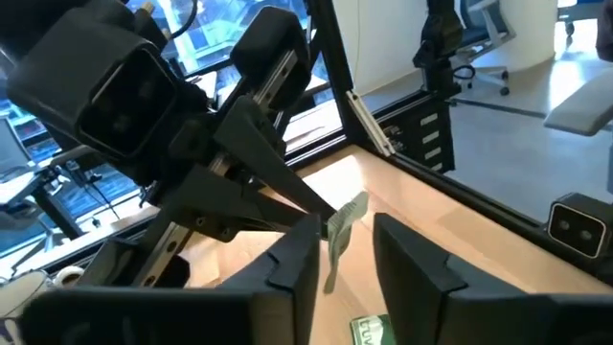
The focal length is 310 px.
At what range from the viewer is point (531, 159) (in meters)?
1.691

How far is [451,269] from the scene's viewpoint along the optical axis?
0.065m

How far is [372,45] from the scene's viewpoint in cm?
305.7

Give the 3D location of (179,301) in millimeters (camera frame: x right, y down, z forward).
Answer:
(-15, 14, 35)

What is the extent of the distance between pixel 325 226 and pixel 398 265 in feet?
0.218

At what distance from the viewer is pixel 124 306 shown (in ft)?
0.116

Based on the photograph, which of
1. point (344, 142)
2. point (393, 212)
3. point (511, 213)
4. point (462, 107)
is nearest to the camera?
point (511, 213)

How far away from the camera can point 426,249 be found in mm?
75

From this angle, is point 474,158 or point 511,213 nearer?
point 511,213

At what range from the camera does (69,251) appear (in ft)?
1.922

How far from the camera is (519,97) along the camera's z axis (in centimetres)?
233.0

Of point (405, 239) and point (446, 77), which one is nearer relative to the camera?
point (405, 239)

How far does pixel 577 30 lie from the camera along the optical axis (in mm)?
2833

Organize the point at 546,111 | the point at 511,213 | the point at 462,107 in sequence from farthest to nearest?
the point at 462,107 > the point at 546,111 > the point at 511,213

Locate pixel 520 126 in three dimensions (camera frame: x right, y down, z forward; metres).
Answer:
(1.382, -0.317, 2.010)

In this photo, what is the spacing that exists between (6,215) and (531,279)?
2949mm

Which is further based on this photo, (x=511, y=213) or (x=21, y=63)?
(x=511, y=213)

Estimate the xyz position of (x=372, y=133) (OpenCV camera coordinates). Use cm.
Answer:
(11.9, -7.9, 58.8)

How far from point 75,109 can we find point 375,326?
0.293 m

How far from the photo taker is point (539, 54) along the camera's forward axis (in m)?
2.626

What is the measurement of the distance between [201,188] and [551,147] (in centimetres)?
212.6

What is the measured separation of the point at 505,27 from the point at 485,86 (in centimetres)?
48.0

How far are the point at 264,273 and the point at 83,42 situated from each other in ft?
0.419
